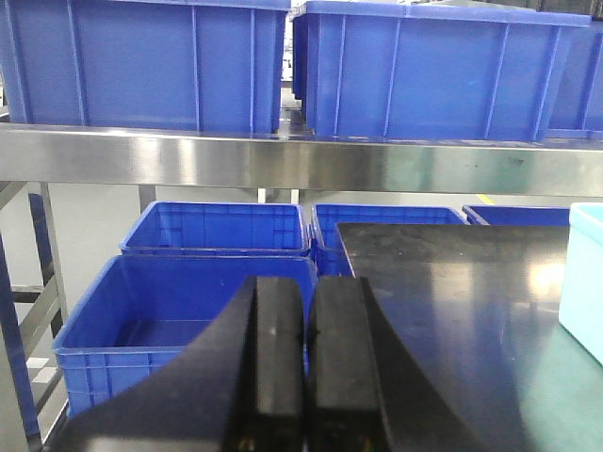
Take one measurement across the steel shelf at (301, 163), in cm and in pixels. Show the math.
Real span ≈ 5.8 cm
Opposite edges: (300, 189), (302, 141)
Span in pixels = √((302 − 300)² + (189 − 141)²) = 48 px
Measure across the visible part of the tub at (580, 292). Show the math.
Real span ≈ 10.7 cm
Opposite edges: (580, 203), (580, 344)
Span in pixels = 344 − 203 = 141 px
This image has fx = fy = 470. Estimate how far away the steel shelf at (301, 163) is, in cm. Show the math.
Distance from the camera = focal length × real span ÷ span in pixels = 470 × 5.8 ÷ 48 = 56.8 cm
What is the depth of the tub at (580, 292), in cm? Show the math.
Distance from the camera = focal length × real span ÷ span in pixels = 470 × 10.7 ÷ 141 = 35.7 cm
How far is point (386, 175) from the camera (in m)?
0.558
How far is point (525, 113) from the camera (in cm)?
60.6
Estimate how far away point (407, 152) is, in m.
0.550
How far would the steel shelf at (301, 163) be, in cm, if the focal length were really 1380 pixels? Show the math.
Distance from the camera = focal length × real span ÷ span in pixels = 1380 × 5.8 ÷ 48 = 166.8 cm
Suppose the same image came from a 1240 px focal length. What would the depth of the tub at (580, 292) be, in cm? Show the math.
Distance from the camera = focal length × real span ÷ span in pixels = 1240 × 10.7 ÷ 141 = 94.1 cm
